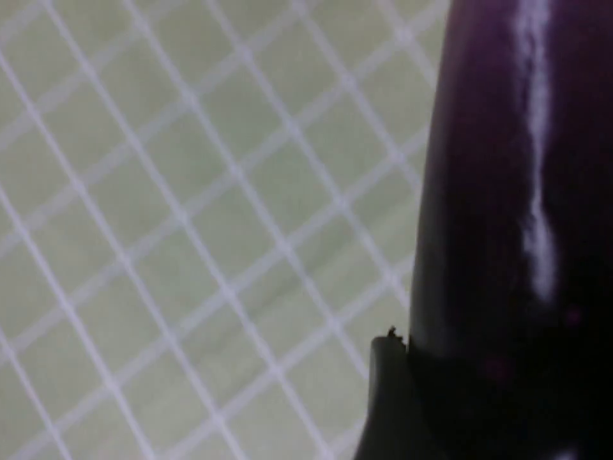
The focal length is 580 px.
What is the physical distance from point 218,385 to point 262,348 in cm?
3.2

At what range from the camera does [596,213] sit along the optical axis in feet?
0.267

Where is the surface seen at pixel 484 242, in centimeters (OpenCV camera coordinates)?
(2.7, 0.2, 8.8)

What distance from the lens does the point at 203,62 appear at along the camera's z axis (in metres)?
0.341

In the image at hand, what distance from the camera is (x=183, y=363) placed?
32.1cm

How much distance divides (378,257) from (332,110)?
8.8 centimetres

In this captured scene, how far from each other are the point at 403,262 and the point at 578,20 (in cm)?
25.5

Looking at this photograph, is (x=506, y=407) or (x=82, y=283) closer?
(x=506, y=407)

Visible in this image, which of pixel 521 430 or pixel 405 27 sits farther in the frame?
pixel 405 27

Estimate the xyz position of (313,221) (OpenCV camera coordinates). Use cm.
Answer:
(0.4, -0.5, 33.1)

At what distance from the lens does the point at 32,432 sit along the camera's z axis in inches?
12.46

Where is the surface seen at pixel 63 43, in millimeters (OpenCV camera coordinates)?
(-145, -111, 343)

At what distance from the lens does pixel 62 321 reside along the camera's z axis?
0.325 meters

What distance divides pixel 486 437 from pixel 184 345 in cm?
25.4

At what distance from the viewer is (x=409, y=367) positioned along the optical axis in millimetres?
99

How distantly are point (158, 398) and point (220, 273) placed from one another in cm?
7.7

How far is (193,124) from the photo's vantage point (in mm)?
337

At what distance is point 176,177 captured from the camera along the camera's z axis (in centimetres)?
33.4

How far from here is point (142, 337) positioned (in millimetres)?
323

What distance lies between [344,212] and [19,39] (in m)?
0.220

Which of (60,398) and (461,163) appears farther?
(60,398)
